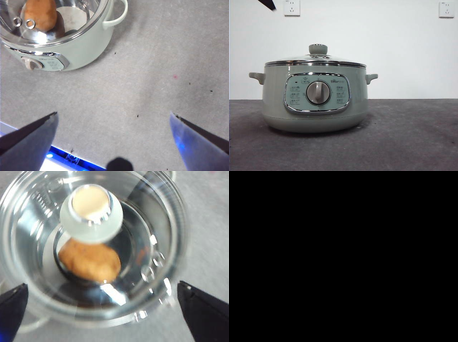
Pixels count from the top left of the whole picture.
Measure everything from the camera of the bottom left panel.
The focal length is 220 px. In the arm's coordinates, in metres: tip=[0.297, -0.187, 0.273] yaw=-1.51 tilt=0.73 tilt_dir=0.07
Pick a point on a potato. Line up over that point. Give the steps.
Potato: at (89, 260)
Where the gripper would land: (104, 310)
Gap right in the picture ≈ -0.021 m
Gap up in the picture ≈ 0.070 m
Picture right, in the arm's axes = (cos(yaw), sin(yaw)) = (cos(-1.51), sin(-1.51)) = (0.061, -0.998)
Picture up, in the arm's axes = (-sin(yaw), cos(yaw)) = (0.998, 0.061)
Move = gap right × picture right + gap up × picture up = -0.021 × (0.061, -0.998) + 0.070 × (0.998, 0.061) = (0.069, 0.025) m
Goal = tip + move = (0.297, -0.187) + (0.069, 0.025) = (0.366, -0.162) m
Length of the move = √(0.069² + 0.025²) = 0.073 m
Lined up before moving (within 0.02 m)? 0.073 ≥ 0.02, so no
